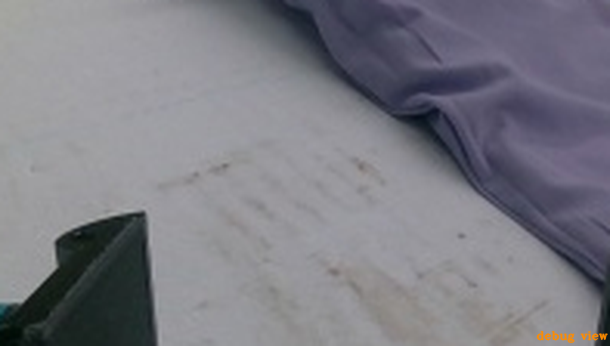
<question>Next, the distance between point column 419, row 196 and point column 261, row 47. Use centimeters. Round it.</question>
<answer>11</answer>
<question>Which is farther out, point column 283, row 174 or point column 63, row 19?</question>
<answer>point column 63, row 19</answer>
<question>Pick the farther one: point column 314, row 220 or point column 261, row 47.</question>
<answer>point column 261, row 47</answer>
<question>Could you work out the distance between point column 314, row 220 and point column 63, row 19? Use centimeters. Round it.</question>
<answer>15</answer>
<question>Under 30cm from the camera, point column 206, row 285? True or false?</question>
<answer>true</answer>
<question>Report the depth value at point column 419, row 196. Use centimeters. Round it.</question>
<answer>23</answer>
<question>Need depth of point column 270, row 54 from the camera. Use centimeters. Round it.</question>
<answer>29</answer>
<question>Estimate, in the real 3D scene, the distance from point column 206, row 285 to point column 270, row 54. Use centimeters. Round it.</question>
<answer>14</answer>
